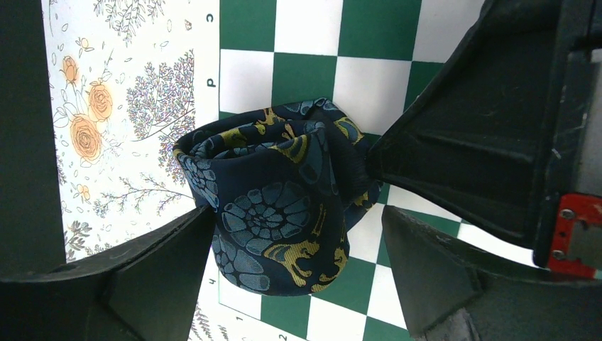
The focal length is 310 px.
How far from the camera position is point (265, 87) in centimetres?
17.8

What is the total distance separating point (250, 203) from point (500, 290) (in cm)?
8.7

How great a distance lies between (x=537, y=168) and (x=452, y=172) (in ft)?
0.115

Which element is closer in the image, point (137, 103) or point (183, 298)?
point (183, 298)

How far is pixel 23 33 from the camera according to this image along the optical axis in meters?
0.234

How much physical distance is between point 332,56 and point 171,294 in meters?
0.131

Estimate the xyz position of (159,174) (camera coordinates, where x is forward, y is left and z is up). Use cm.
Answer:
(23.1, 10.9, 0.0)

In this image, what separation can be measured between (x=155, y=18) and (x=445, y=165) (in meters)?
0.198

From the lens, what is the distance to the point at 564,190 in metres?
0.068

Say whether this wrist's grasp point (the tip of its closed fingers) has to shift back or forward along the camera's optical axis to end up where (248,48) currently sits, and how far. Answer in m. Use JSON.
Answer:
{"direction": "forward", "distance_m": 0.027}

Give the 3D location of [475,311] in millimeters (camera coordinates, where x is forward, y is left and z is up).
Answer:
(71, -41, -32)

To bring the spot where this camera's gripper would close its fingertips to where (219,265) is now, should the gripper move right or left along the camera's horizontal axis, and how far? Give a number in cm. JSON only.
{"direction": "left", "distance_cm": 3.8}

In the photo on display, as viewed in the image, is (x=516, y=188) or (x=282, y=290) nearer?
(x=516, y=188)

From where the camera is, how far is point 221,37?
0.182 m

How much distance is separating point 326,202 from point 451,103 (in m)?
0.059

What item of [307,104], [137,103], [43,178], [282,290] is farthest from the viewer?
[43,178]

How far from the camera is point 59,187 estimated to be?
0.289 m

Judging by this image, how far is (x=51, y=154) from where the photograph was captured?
276 millimetres

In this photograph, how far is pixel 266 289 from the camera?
13.6cm

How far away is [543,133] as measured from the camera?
73mm

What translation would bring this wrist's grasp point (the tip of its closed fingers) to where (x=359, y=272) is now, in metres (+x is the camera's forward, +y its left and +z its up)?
(0.034, -0.036, -0.041)

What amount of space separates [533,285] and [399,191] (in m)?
0.110

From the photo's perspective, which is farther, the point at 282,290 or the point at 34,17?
the point at 34,17

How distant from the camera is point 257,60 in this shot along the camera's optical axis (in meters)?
0.176

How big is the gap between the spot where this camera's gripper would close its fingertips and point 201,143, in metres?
0.062

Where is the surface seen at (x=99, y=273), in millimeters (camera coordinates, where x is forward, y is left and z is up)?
(67, 45, -22)

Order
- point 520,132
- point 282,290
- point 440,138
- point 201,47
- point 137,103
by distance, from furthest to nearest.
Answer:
point 137,103 → point 201,47 → point 282,290 → point 440,138 → point 520,132
